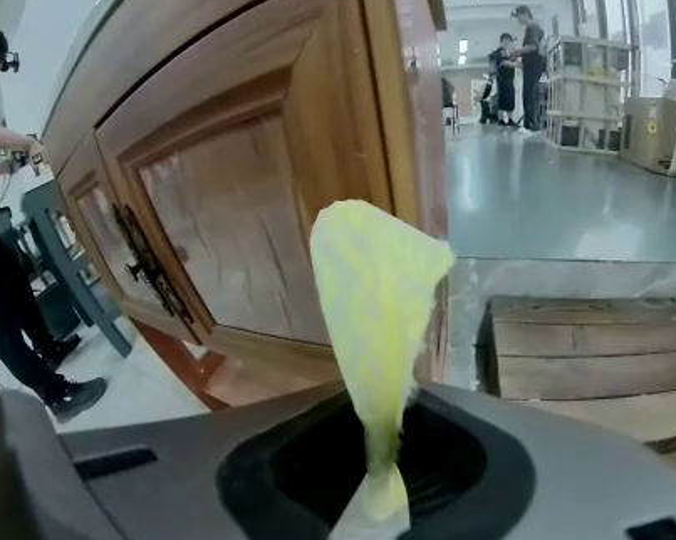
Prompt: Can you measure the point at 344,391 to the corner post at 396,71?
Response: 4.9 inches

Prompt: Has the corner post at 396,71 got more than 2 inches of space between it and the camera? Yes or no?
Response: yes

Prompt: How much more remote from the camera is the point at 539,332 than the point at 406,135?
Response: 12.5 inches

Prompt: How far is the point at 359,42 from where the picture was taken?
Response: 3.0 inches

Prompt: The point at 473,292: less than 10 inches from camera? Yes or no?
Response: no

